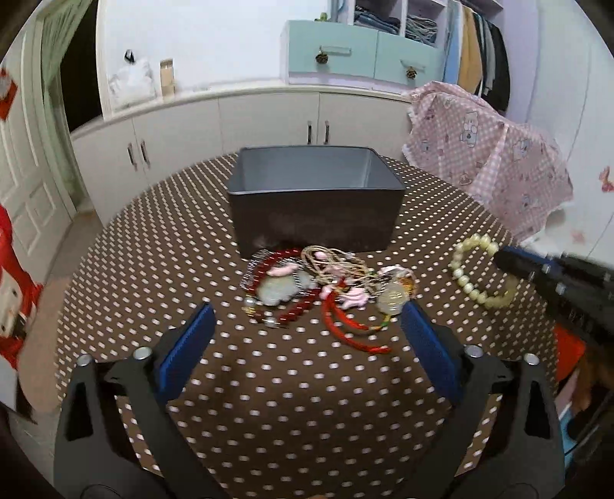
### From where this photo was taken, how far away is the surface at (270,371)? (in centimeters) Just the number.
13.2

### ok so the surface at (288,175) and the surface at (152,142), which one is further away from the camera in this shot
surface at (152,142)

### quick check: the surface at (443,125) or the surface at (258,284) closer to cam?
surface at (258,284)

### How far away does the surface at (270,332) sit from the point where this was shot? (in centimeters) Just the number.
15.3

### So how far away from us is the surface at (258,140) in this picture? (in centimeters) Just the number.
83.9

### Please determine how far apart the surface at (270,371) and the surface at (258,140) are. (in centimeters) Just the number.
85.7

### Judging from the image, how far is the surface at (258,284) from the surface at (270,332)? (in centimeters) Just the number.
3.6

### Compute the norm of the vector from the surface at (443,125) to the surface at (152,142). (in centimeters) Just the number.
114.6

